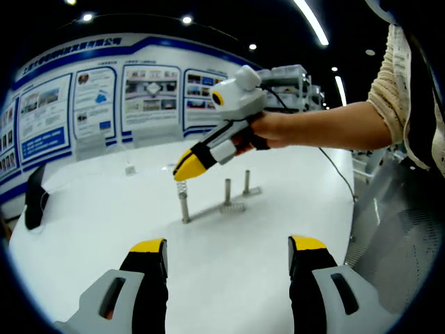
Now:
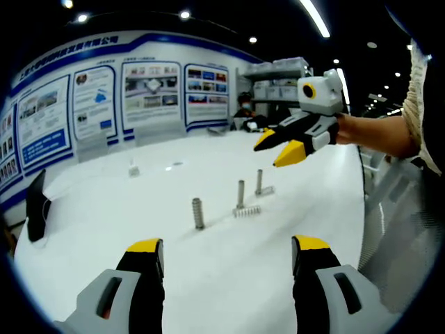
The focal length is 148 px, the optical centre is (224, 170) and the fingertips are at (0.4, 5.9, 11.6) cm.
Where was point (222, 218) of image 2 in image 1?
[208, 213]
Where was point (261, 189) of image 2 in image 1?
[248, 189]
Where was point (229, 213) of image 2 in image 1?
[216, 210]
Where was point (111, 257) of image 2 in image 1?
[105, 248]
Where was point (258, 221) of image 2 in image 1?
[242, 218]
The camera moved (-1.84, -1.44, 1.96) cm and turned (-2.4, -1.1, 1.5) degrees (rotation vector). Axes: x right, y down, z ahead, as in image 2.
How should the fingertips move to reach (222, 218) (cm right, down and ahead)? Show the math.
Same point in image 1: (208, 213)
Lens distortion: small
Without the rotation = (208, 213) rotated by (2.4, 1.1, -1.5) degrees = (212, 207)
Disparity in y = 207 - 218 = -11 px
Pixels from centre = 207 - 170 = 37 px
Depth = (focal length · move down - pixels from centre · move ahead) / disparity = (148 · (-1.44) - 37 · 1.96) / (-11) = (-213.12 - 72.52) / (-11) = -285.64 / (-11) = 26.0 cm
Right of the camera ≈ -0.5 cm
Down from the camera ≈ 8.7 cm
Offset = (right, down, depth) - fingertips = (-0.5, 8.7, 26.0) - (0.4, 5.9, 11.6) = (-0.9, 2.8, 14.4) cm
If I closed now, would that point be between the fingertips? no
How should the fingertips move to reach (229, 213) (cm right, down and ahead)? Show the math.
Same point in image 1: (216, 210)
Lens distortion: small
Without the rotation = (216, 210) rotated by (2.4, 1.1, -1.5) degrees = (220, 204)
Disparity in x = 220 - 229 = -9 px, too small to triangulate
Estimated depth ≈ 27.0 cm
Right of the camera ≈ 1.0 cm
Down from the camera ≈ 8.2 cm
Offset = (right, down, depth) - fingertips = (1.0, 8.2, 27.0) - (0.4, 5.9, 11.6) = (0.6, 2.3, 15.4) cm
If I closed now, would that point be between the fingertips? no
